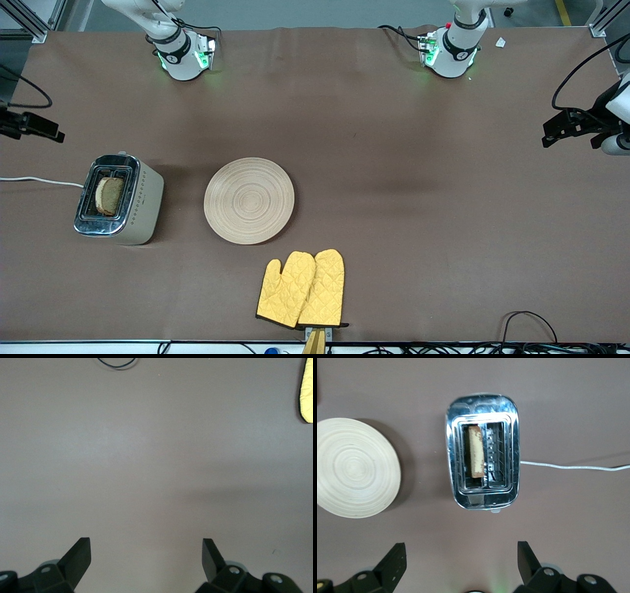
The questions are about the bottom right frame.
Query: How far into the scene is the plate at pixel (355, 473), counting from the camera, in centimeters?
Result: 58 cm or so.
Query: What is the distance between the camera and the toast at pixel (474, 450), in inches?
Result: I'd say 14 in.
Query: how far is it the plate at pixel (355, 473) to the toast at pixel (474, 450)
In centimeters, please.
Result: My estimate is 43 cm.
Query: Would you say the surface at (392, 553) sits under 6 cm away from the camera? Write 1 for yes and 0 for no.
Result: 0
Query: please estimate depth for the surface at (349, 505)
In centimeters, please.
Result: 59 cm.
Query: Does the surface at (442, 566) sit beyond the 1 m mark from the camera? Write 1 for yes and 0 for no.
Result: 0
